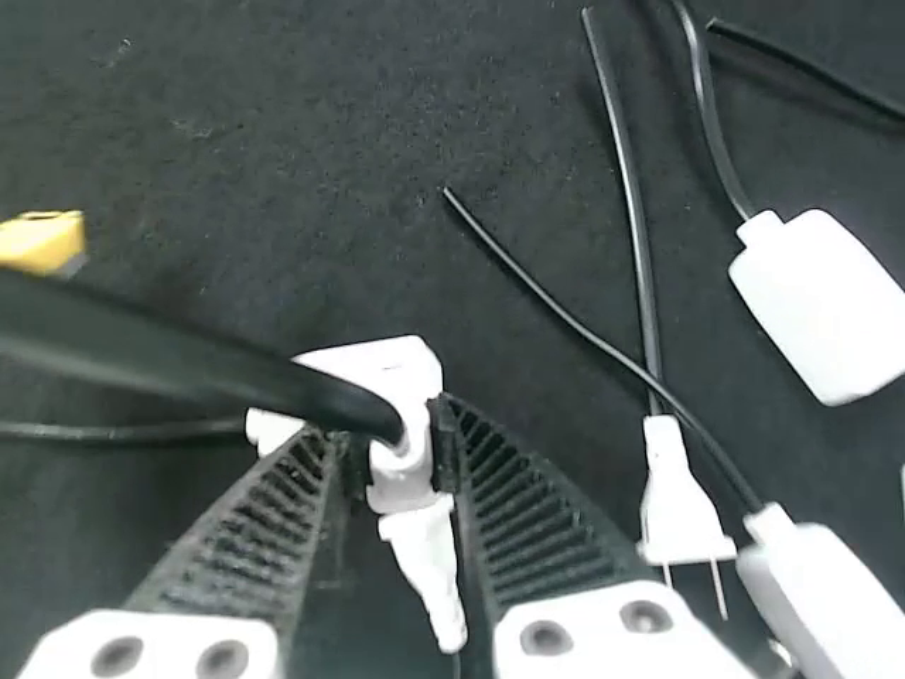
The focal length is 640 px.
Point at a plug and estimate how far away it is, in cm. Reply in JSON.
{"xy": [680, 519], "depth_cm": 17.1}
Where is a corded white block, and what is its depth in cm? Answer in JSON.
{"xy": [815, 289], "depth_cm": 17.5}
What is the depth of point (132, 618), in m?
0.075
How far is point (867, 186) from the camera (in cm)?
20.2
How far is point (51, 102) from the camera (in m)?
0.225
